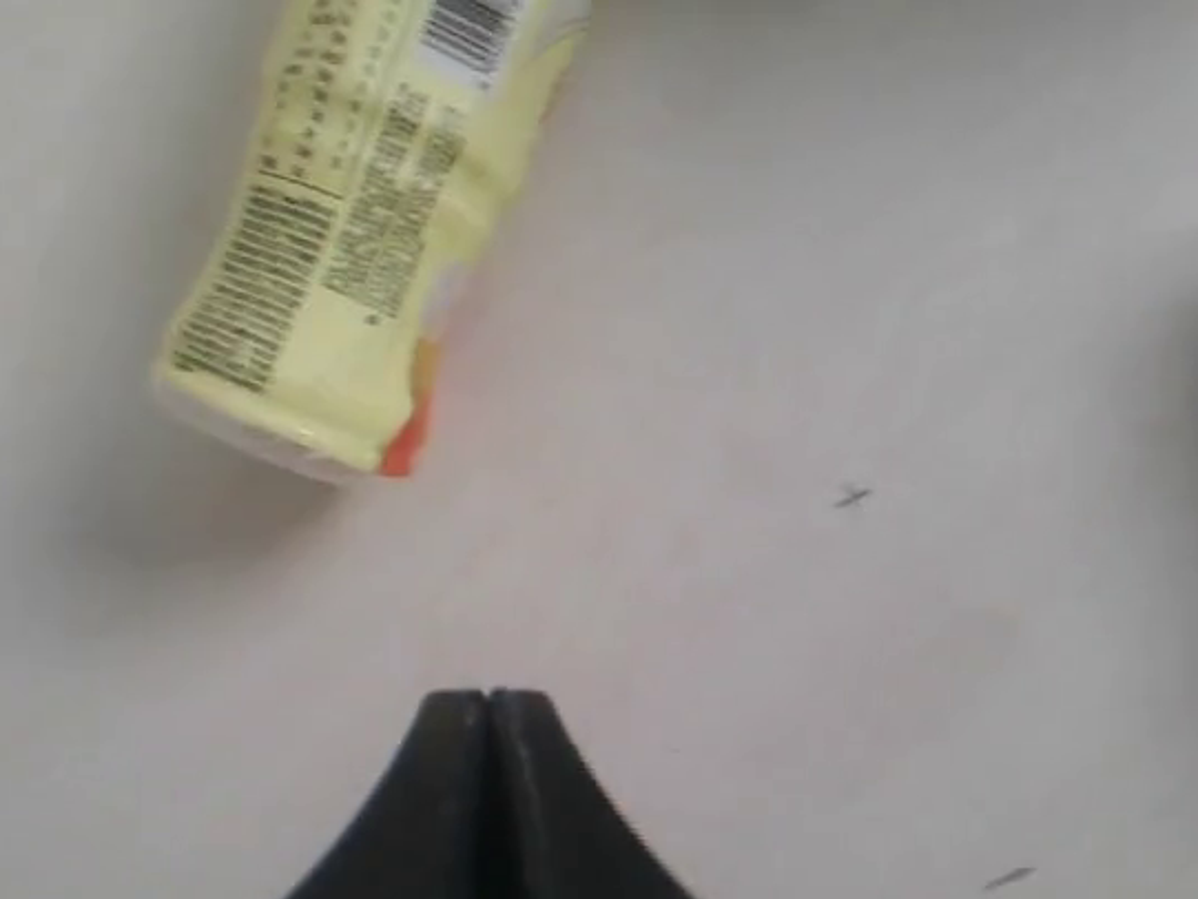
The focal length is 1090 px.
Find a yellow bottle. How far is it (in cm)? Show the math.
Location: (368, 222)
Edge pixels: (244, 159), (481, 251)
Span in the image = sqrt((481 - 244)^2 + (251 - 159)^2) = 254 px
Actual span ≈ 5.6 cm
Distance = focal length * actual span / span in the image = 1090 * 5.6 / 254 = 24.0 cm
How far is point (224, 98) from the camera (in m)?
0.29
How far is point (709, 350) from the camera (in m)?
0.29
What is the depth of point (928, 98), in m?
0.28
